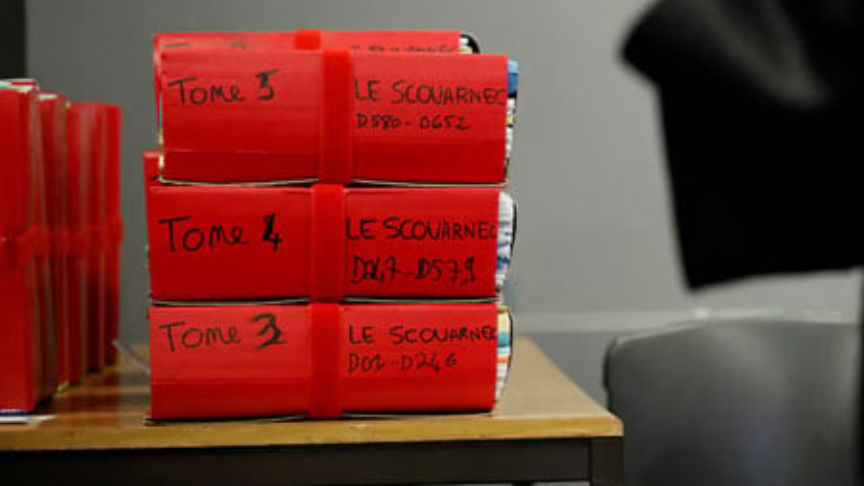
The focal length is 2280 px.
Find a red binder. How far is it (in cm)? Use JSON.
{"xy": [321, 241], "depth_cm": 206.7}
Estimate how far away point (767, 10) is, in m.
1.137
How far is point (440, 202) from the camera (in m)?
2.087
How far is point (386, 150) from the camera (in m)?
2.080
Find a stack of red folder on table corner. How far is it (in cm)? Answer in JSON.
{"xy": [329, 223], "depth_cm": 206.6}
